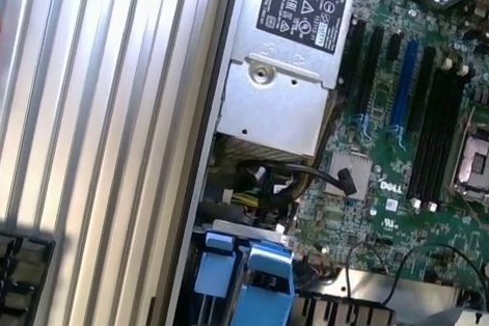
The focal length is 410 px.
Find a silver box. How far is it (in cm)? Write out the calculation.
Position in the image: (281, 79)
Edges: (234, 42), (340, 62)
Size in the image = √((340 - 234)² + (62 - 42)²) = 108 px
Real size ≈ 6.7 cm
Distance = focal length × real size / size in the image = 410 × 6.7 / 108 = 25.4 cm
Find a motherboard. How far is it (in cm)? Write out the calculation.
Position in the image: (427, 137)
Edges: (403, 258), (469, 16)
Size in the image = √((469 - 403)² + (258 - 16)²) = 251 px
Real size ≈ 27.4 cm
Distance = focal length × real size / size in the image = 410 × 27.4 / 251 = 44.8 cm
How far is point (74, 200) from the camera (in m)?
0.38
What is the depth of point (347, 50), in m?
0.41
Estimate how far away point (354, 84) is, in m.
0.41
